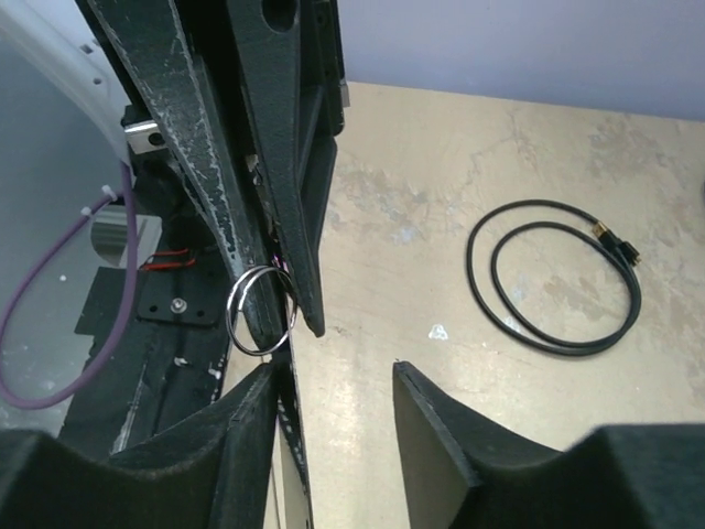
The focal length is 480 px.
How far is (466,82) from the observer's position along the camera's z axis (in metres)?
0.620

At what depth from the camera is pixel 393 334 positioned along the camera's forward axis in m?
0.425

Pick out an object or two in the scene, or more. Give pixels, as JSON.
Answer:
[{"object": "keyring", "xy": [236, 313]}]

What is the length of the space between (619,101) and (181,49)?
0.674 metres

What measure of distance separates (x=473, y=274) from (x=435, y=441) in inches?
15.65

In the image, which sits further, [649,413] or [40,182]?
[40,182]

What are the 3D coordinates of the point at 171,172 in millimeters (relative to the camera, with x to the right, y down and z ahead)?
(-127, -64, 333)

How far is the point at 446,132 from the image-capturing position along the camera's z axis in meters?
0.571

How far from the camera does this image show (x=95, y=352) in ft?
1.256

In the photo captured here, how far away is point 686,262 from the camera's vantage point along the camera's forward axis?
1.631ft

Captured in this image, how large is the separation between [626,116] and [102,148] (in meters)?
0.631

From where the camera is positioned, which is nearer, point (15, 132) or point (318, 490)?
point (318, 490)

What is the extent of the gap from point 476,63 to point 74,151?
18.84 inches

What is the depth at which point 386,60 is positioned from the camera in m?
0.604

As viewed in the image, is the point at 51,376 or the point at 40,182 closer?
the point at 51,376

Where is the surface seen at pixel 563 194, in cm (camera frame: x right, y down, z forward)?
(23.3, -7.7, 53.4)

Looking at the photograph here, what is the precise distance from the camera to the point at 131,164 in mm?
353

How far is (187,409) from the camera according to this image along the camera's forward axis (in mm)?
371
